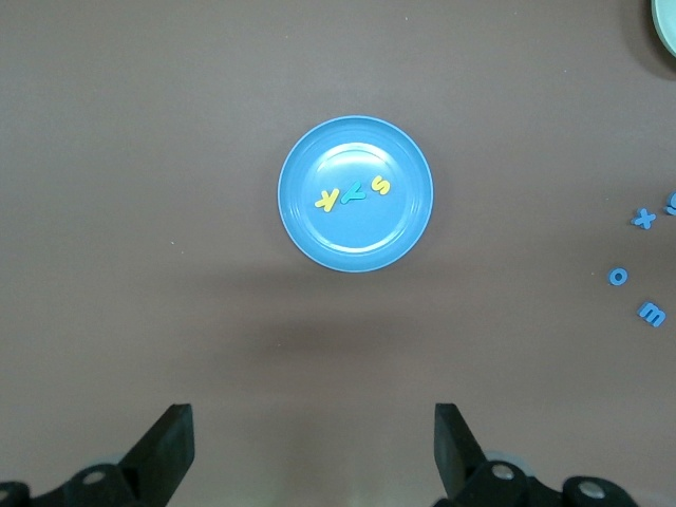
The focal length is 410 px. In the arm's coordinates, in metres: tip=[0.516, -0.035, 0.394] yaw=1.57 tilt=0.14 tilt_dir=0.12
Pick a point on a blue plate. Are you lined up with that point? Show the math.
Blue plate: at (318, 238)
Going straight down, the gripper lands at: (328, 239)
Gap right in the image ≈ -0.013 m
Gap up in the image ≈ 0.003 m
Image right, in the arm's axes = (cos(yaw), sin(yaw)) = (cos(1.57), sin(1.57)) = (0.001, 1.000)
Image up, in the arm's axes = (-sin(yaw), cos(yaw)) = (-1.000, 0.001)
Move = gap right * image right + gap up * image up = -0.013 * (0.001, 1.000) + 0.003 * (-1.000, 0.001) = (-0.003, -0.013) m
Goal = tip + move = (0.516, -0.035) + (-0.003, -0.013) = (0.513, -0.048) m
Distance to move = sqrt((-0.003)^2 + (-0.013)^2) = 0.013 m
Lined up (within 0.02 m)? 0.013 < 0.02, so yes
